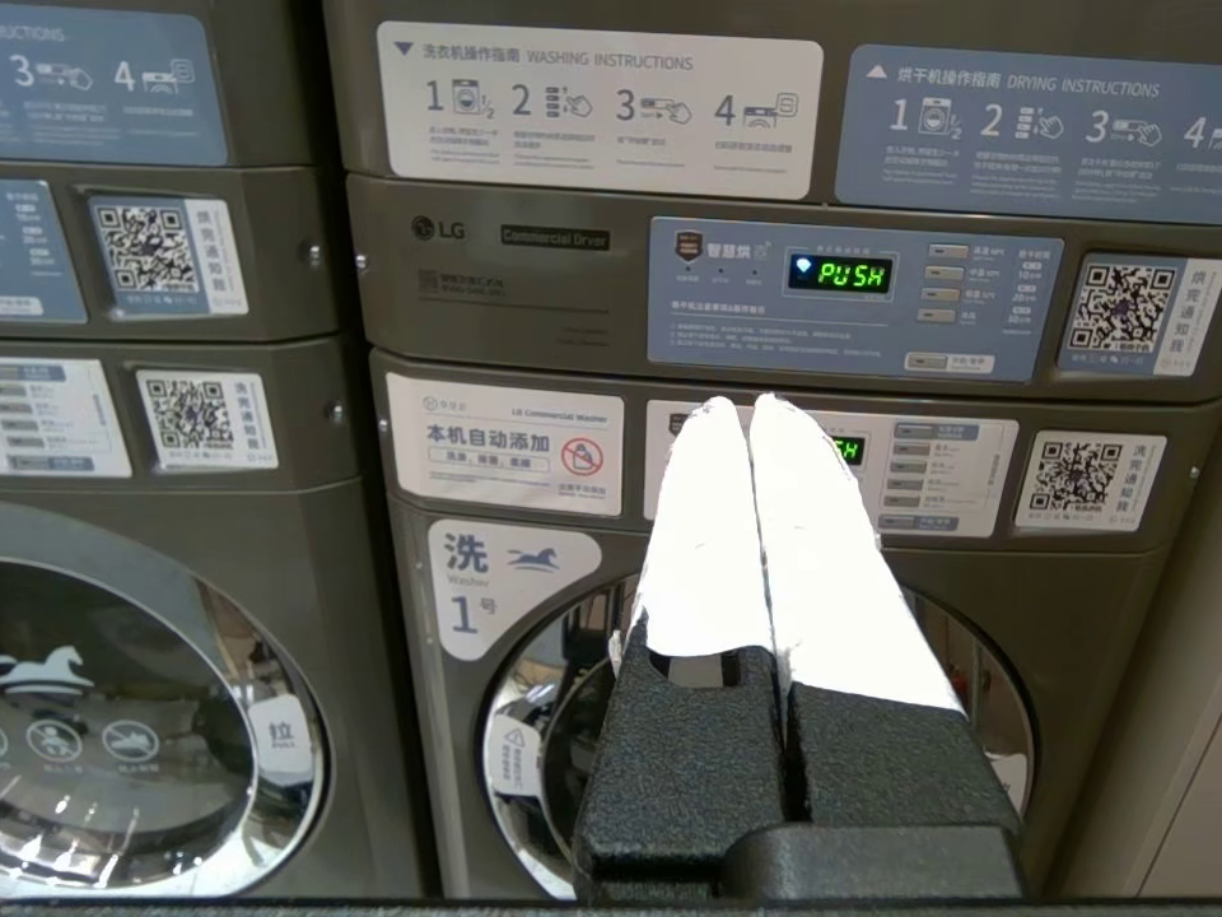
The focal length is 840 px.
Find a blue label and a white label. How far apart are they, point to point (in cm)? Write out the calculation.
Blue label: pixel (988, 131), depth: about 52.5 cm
White label: pixel (525, 106), depth: about 53.5 cm
Difference in the image plane: about 29.6 cm
Depth difference = 53.5 - 52.5 = 1.0 cm
Total distance = sqrt(difference in the image plane^2 + depth difference^2) = sqrt(29.6^2 + 1.0^2) = 29.6 cm
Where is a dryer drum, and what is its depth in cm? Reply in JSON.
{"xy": [553, 689], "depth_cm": 76.8}
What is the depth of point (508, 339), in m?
0.612
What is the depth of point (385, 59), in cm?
53.2
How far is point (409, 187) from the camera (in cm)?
57.0
